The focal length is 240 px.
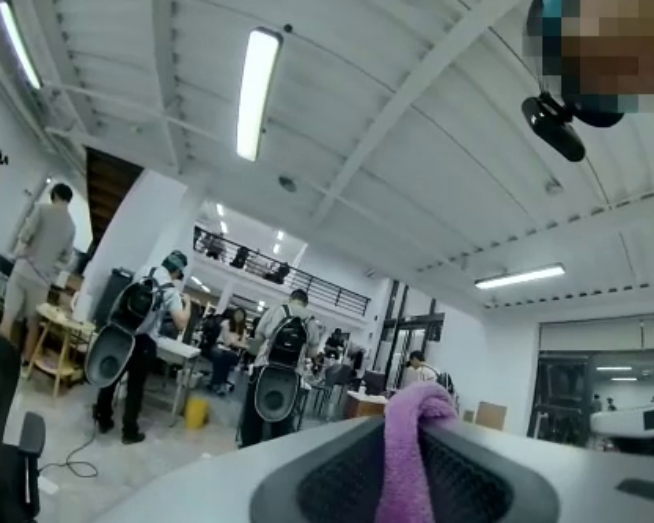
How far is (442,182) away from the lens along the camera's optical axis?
6.554 feet

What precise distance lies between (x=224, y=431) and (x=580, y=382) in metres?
5.055

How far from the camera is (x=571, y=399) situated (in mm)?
1995

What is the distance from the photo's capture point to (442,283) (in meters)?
3.809

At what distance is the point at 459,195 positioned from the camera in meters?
2.029

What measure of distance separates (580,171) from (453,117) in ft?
3.573

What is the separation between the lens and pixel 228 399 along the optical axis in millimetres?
2617

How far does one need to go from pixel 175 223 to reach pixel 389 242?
2.739 m

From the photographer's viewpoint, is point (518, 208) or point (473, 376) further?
point (473, 376)

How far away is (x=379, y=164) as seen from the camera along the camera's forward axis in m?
2.126

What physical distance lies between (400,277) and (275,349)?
2.377 metres

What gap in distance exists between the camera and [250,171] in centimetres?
289.2

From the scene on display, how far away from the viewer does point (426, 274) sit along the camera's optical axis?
12.132 feet

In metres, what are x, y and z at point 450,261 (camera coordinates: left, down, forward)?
(-1.675, -0.040, 2.978)

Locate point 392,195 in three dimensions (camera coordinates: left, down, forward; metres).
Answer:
(-0.658, -0.711, 2.432)

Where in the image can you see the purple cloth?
[415,506]

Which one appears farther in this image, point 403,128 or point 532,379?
point 532,379

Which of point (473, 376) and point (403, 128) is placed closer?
point (403, 128)
